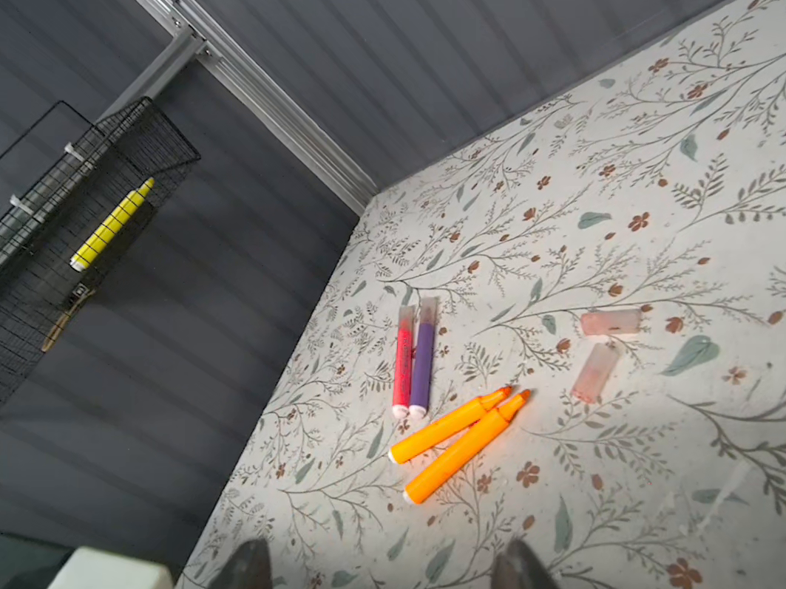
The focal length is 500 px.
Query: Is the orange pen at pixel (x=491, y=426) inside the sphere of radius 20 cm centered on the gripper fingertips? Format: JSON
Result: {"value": false}
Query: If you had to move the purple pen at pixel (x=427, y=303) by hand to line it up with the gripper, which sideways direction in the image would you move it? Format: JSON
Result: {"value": "left"}
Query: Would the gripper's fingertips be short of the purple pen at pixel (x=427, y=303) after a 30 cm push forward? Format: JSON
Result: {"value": true}
